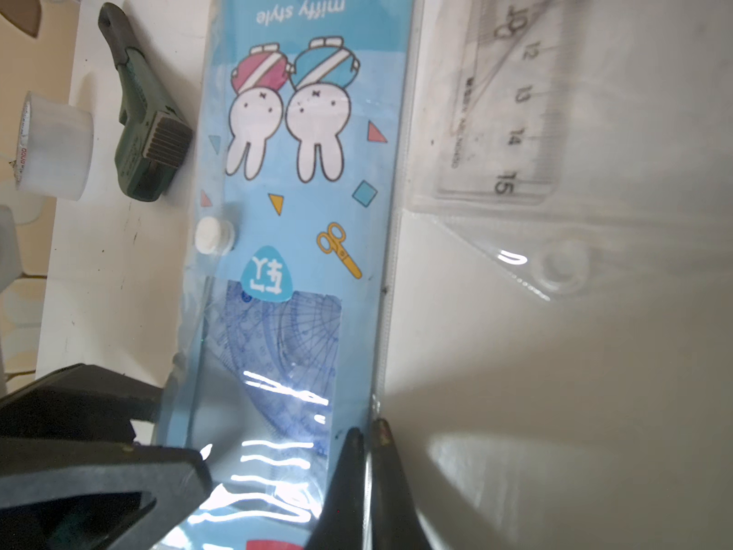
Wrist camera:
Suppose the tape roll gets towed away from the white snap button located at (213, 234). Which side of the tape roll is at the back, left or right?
Right.
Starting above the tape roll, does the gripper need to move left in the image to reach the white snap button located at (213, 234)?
No.
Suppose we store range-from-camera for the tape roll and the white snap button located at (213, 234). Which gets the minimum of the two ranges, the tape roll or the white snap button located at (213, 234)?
The white snap button.
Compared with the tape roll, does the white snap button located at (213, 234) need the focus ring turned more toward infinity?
No.
